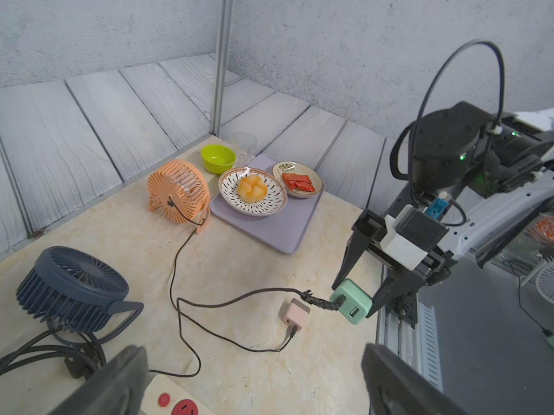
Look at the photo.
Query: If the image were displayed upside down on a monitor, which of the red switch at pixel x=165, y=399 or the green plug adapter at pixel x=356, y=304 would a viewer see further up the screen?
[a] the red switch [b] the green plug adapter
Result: a
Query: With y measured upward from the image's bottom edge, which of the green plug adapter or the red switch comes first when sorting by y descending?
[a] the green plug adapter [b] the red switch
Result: a
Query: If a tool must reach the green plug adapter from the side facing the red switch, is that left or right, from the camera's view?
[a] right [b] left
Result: b
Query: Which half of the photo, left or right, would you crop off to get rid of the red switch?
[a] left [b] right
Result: a
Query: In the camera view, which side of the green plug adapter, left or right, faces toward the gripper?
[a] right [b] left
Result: b
